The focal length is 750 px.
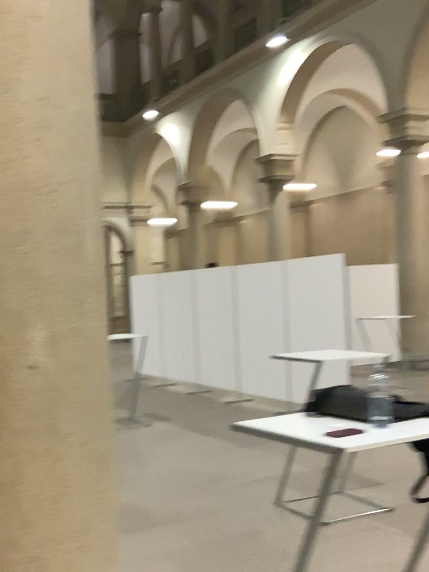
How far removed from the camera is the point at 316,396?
2.92 m

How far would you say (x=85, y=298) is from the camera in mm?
1864

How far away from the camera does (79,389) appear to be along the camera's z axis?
1.86 meters

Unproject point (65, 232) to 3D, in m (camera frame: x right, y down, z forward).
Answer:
(-0.37, -0.13, 1.85)

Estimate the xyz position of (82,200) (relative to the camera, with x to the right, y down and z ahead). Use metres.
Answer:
(-0.33, -0.21, 1.85)

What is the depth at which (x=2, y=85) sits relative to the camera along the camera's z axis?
1.85 meters

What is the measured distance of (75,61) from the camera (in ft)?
6.13

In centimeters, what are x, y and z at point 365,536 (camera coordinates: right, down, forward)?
(94, 155, 461)

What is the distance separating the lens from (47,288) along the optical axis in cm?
185

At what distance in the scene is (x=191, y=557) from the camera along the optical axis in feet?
14.1

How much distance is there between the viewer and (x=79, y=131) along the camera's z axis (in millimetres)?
1849

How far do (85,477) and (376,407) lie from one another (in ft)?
4.25

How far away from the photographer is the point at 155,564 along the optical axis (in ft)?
13.8
